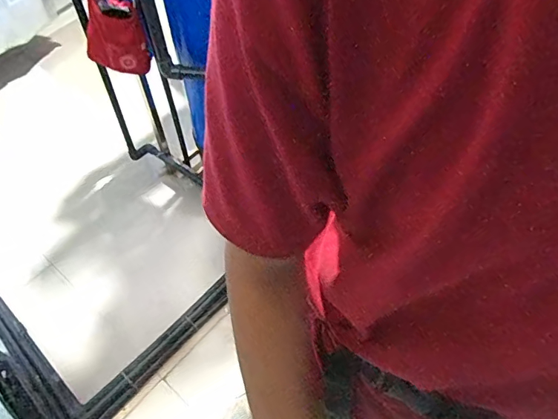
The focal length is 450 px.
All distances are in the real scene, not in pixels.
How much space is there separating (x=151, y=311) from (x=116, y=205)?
1.451 feet

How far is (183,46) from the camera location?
1321mm

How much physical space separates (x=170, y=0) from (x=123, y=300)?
38.95 inches

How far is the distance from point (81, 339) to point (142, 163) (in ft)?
2.270

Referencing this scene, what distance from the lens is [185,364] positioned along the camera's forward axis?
134.3cm

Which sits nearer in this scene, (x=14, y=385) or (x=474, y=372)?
(x=474, y=372)

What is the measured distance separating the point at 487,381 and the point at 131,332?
138.8 centimetres

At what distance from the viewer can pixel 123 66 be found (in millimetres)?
1323

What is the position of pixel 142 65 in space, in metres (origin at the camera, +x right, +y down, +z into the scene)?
(-0.412, -0.430, 1.340)

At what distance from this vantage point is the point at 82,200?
5.653ft

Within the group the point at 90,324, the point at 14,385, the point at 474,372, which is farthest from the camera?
the point at 90,324

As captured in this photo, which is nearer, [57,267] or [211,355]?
[211,355]

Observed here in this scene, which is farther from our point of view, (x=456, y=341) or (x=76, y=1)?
(x=76, y=1)

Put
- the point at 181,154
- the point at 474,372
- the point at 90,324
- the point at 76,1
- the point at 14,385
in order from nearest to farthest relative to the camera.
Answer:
the point at 474,372, the point at 14,385, the point at 76,1, the point at 90,324, the point at 181,154

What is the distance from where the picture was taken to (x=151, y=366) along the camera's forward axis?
51.01 inches

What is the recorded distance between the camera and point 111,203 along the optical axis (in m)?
1.708

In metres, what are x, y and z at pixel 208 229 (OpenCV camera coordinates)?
(-0.269, 0.078, 1.682)

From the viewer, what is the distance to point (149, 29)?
126.7cm

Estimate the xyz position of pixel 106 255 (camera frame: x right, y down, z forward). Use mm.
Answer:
(-633, 167, 1593)

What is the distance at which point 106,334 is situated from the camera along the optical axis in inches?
59.10

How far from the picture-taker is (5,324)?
1.398 metres

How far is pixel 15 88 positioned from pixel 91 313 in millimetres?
1653

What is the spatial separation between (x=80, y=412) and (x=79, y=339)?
0.318 metres
